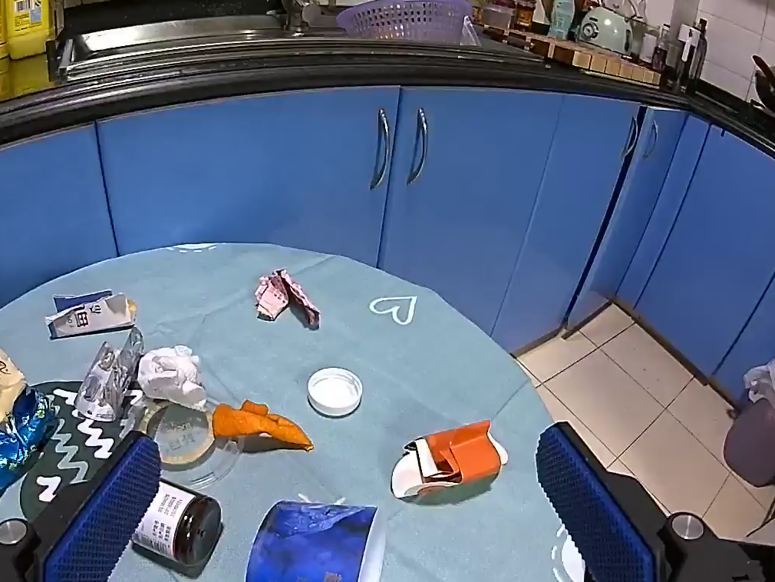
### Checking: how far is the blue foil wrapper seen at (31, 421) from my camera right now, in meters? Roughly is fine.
Looks like 0.27 m.

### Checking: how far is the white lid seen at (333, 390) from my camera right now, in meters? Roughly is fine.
Looks like 0.35 m.

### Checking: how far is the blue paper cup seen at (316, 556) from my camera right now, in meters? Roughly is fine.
Looks like 0.18 m.

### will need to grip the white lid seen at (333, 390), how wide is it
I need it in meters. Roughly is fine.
I'd say 0.04 m.

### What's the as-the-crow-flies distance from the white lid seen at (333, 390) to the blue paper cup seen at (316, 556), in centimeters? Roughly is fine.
~17 cm

